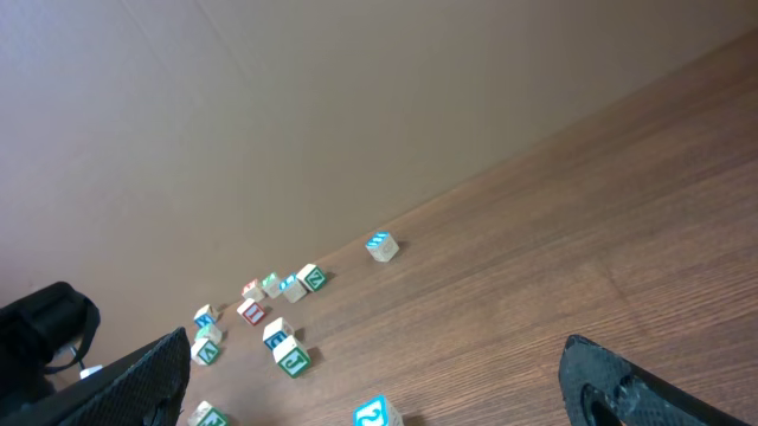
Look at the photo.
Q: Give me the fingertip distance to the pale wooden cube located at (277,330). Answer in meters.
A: 0.435 meters
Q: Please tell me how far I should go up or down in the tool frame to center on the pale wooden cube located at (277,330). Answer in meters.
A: 0.274 meters down
